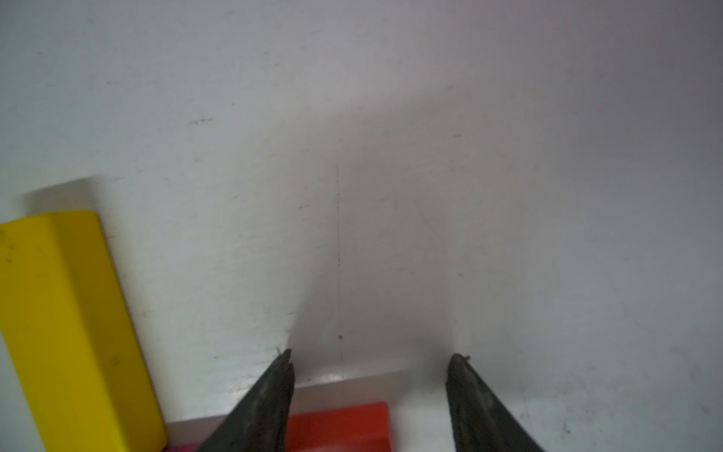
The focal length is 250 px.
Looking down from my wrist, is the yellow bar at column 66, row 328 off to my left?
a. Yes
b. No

a

